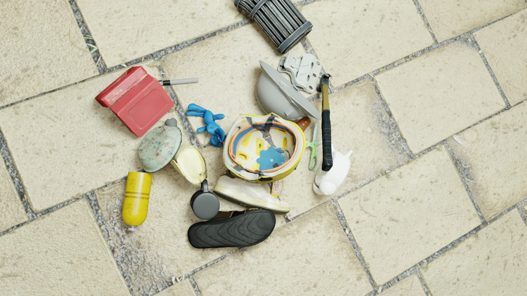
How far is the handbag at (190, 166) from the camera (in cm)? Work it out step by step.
Opposite edges: (177, 151), (206, 177)
Actual span across the line of sight ≈ 11.4 cm
Span in pixels = sqrt((206 - 177)^2 + (177 - 151)^2) = 39 px
Focal length ≈ 380 px
Depth = focal length * actual span / span in pixels = 380 * 11.4 / 39 = 111.1 cm
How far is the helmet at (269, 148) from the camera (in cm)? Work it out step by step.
Opposite edges: (222, 147), (305, 147)
Actual span across the line of sight ≈ 24.3 cm
Span in pixels = 305 - 222 = 83 px
Depth = focal length * actual span / span in pixels = 380 * 24.3 / 83 = 111.3 cm
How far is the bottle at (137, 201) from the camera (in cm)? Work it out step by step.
Opposite edges: (140, 172), (132, 225)
Actual span across the line of sight ≈ 15.7 cm
Span in pixels = sqrt((140 - 132)^2 + (225 - 172)^2) = 54 px
Depth = focal length * actual span / span in pixels = 380 * 15.7 / 54 = 110.5 cm
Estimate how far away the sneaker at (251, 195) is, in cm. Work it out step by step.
Opposite edges: (217, 181), (290, 210)
Actual span across the line of sight ≈ 24.3 cm
Span in pixels = sqrt((290 - 217)^2 + (210 - 181)^2) = 79 px
Depth = focal length * actual span / span in pixels = 380 * 24.3 / 79 = 116.9 cm
